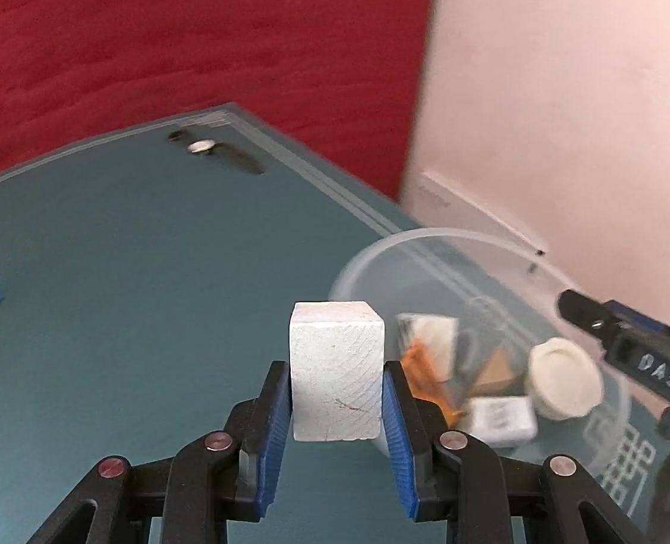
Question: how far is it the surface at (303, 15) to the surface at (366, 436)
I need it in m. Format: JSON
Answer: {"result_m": 0.698}

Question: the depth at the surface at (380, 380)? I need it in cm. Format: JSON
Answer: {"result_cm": 11.3}

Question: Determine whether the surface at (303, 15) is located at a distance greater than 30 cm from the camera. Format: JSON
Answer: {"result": true}

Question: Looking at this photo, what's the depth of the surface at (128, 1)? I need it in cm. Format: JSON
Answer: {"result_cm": 37.4}

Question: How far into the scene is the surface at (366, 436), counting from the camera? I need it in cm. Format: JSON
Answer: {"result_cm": 11.5}

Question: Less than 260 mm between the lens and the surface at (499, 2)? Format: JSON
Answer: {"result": false}

